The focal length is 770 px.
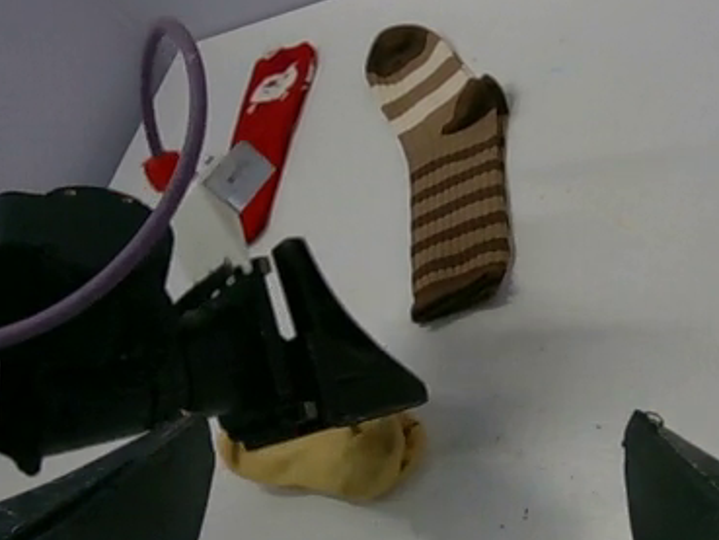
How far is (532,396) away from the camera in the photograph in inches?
17.67

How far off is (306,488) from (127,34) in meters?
0.744

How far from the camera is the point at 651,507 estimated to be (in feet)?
0.401

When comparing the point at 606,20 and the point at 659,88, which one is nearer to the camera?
the point at 659,88

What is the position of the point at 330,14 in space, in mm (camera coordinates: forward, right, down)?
(843, -28, -268)

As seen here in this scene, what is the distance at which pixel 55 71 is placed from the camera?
3.160ft

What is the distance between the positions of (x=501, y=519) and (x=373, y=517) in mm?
92

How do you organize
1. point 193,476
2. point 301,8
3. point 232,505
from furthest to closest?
point 301,8, point 232,505, point 193,476

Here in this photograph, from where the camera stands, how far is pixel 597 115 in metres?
0.538

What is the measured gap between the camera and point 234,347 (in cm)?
37.9

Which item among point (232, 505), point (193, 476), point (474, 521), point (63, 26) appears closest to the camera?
point (193, 476)

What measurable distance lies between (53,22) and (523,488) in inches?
32.19

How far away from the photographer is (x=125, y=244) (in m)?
0.304

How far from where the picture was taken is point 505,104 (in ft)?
1.948

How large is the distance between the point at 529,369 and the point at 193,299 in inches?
7.96

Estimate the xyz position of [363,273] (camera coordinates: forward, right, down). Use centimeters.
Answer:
(59.8, 0.4, 0.4)

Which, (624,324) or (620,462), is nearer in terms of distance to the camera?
(620,462)

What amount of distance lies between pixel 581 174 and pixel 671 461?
42.8cm

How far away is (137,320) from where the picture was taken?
0.313 m

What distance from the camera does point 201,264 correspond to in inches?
16.01

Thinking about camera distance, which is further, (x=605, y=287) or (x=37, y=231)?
(x=605, y=287)

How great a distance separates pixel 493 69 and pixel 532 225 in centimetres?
17.5

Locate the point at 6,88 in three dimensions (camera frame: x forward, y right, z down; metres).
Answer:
(0.920, -0.392, -0.200)
